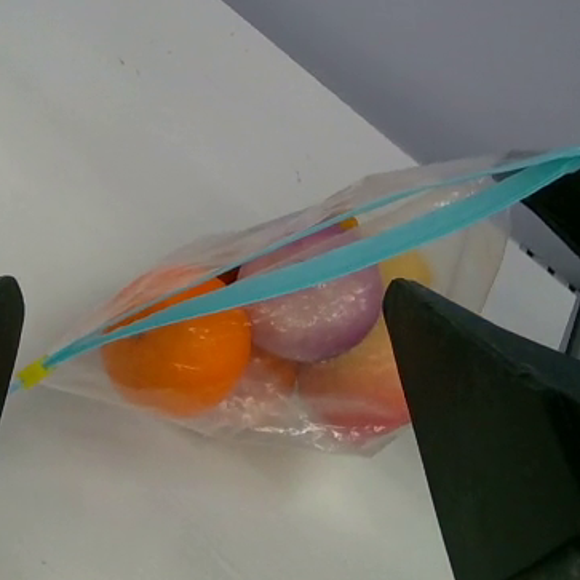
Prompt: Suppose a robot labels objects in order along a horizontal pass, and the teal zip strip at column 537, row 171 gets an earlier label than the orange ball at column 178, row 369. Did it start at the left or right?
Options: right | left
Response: right

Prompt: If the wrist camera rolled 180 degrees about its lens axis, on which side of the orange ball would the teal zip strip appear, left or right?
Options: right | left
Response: left

